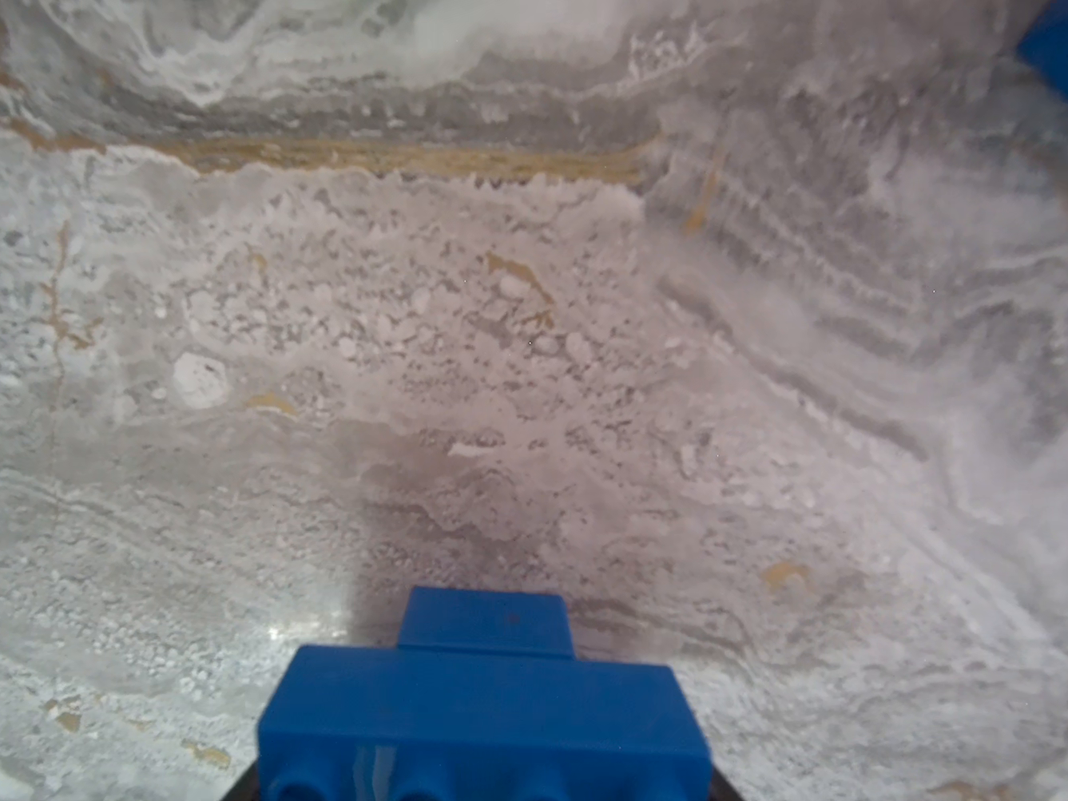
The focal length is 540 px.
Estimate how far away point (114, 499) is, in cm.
11.1
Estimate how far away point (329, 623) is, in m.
0.117
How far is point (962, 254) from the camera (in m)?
0.092
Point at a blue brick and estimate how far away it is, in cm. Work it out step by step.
Position in the image: (493, 780)
Edges: (260, 748), (709, 778)
Apparent size = sqrt((709 - 260)^2 + (778 - 748)^2) = 450 px
Actual size ≈ 6.2 cm
Depth = focal length * actual size / apparent size = 540 * 6.2 / 450 = 7.4 cm
